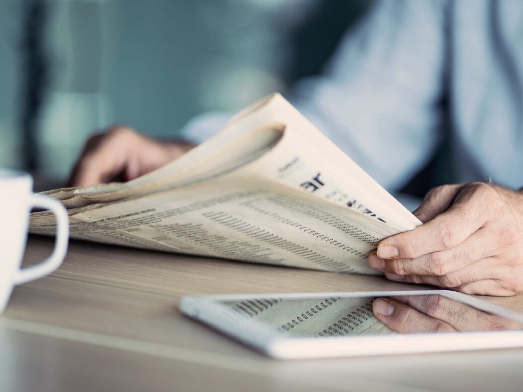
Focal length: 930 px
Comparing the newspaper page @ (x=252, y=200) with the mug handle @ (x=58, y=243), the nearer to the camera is the mug handle.
